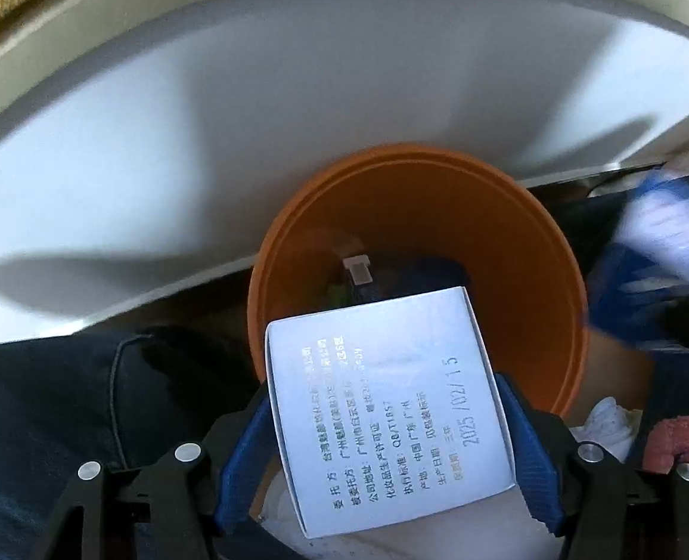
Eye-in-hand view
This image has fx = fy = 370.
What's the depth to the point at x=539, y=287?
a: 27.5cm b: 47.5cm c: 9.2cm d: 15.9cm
a
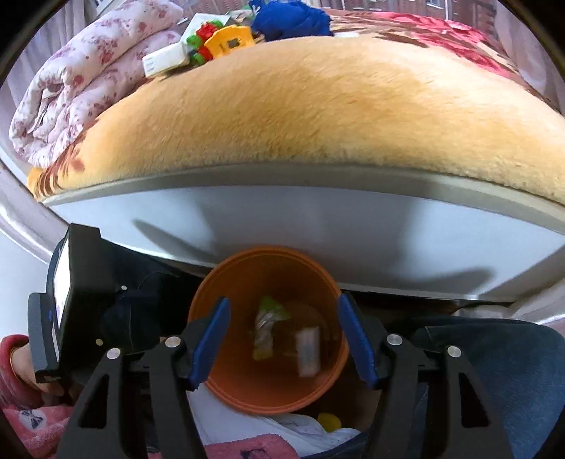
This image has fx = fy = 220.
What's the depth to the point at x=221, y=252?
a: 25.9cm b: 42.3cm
b
